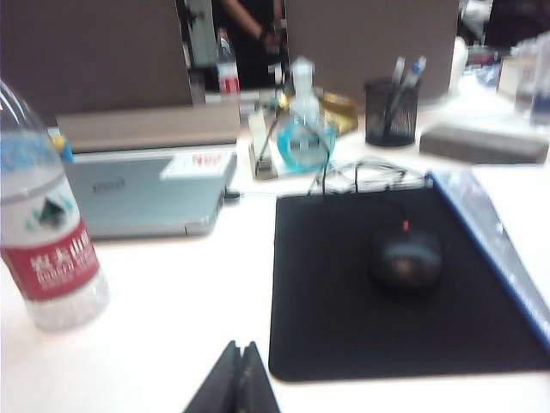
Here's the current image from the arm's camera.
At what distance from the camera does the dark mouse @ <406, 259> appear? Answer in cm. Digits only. 32.4
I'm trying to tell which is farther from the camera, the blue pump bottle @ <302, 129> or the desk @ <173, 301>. blue pump bottle
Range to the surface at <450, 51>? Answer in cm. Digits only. 73.9
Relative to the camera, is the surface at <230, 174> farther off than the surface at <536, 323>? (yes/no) Yes.
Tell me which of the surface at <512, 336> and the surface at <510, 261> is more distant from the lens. surface at <510, 261>
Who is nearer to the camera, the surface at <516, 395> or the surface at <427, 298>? surface at <516, 395>
